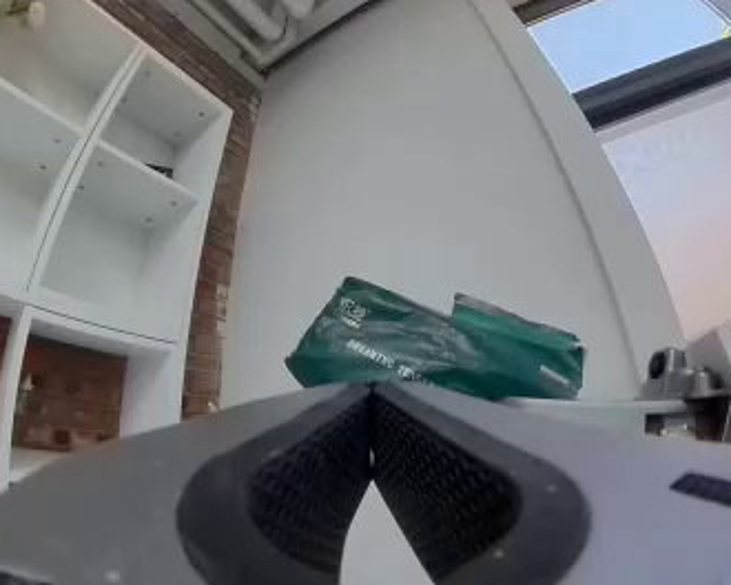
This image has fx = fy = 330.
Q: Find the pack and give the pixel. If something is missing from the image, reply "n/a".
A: x=435, y=342
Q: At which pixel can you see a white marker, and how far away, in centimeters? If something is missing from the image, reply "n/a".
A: n/a
